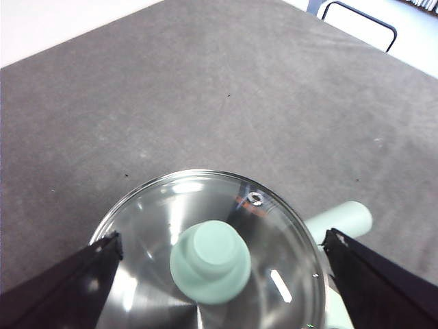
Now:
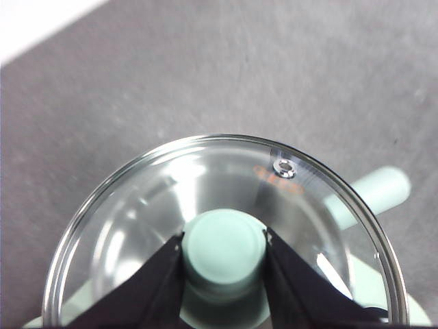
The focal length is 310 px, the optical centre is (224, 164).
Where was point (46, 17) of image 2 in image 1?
[39, 35]
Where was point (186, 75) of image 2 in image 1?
[172, 103]
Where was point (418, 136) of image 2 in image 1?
[376, 177]
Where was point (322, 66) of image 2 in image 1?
[295, 109]
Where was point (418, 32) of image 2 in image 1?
[378, 88]
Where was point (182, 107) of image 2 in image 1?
[166, 132]
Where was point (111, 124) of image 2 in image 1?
[94, 141]
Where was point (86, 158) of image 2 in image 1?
[66, 172]
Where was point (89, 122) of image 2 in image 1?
[73, 137]
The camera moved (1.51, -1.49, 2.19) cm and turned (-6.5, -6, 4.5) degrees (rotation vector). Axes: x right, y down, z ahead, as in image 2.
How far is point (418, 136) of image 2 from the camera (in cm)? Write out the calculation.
In image 1: (376, 177)
Lens distortion: small
With the camera's turn undone = (376, 177) rotated by (6.5, 6, -4.5) degrees = (419, 127)
Shift in y = 127 - 136 = -9 px, too small to triangulate
Depth by eye ≈ 41.7 cm
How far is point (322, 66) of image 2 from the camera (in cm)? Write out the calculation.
In image 1: (295, 109)
Lens distortion: small
With the camera's turn undone = (295, 109) rotated by (6.5, 6, -4.5) degrees = (326, 62)
Shift in x = 326 - 322 = 4 px, too small to triangulate
Depth by eye ≈ 48.2 cm
